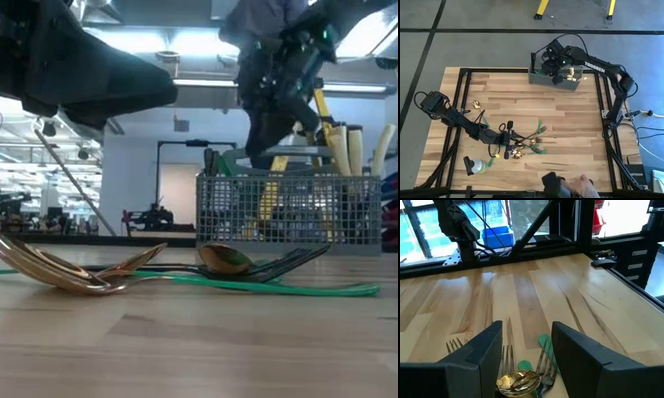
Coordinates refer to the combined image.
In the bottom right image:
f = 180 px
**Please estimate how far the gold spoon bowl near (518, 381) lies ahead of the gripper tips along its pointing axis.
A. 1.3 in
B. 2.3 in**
B

